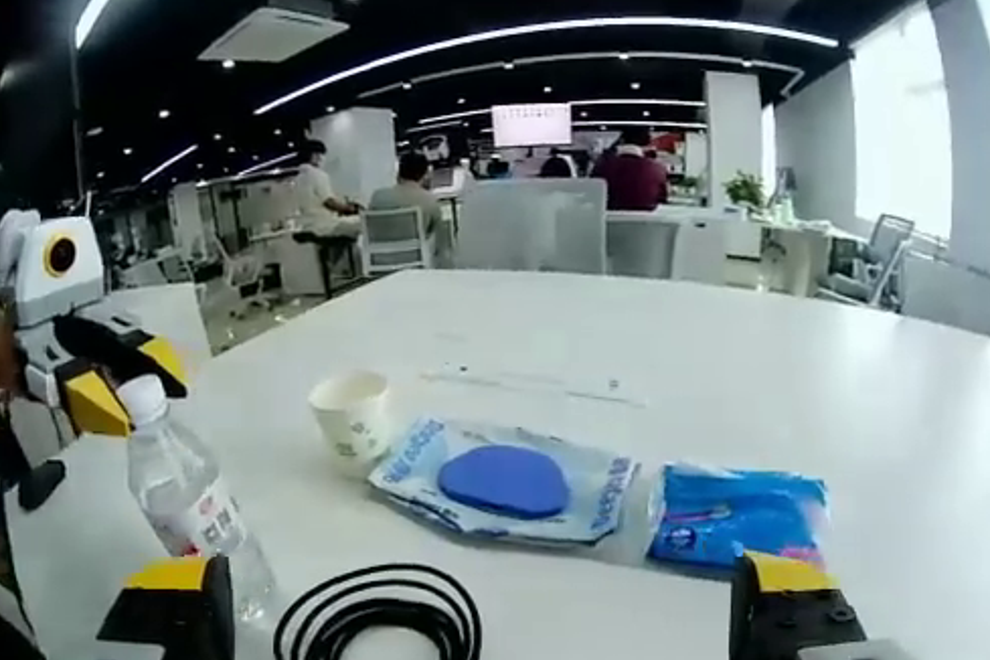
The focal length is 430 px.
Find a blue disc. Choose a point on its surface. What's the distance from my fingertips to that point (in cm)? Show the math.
Where the fingertips would meet: at (505, 544), depth ≈ 12.8 cm
Blue disc: at (501, 480), depth ≈ 35.1 cm
Ahead = object depth - fingertip depth = 35.1 - 12.8 = 22.3 cm
Right of the fingertips ≈ 1.5 cm
Down from the fingertips ≈ 3.8 cm
Total distance = √(ahead² + right² + down²) = √(22.3² + 1.5² + 3.8²) = 22.7 cm
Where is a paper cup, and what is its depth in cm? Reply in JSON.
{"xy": [351, 414], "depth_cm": 35.4}
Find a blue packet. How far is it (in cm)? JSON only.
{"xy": [739, 515], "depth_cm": 25.0}
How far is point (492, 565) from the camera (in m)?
0.29
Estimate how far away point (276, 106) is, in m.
4.43
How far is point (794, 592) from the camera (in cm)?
7.1
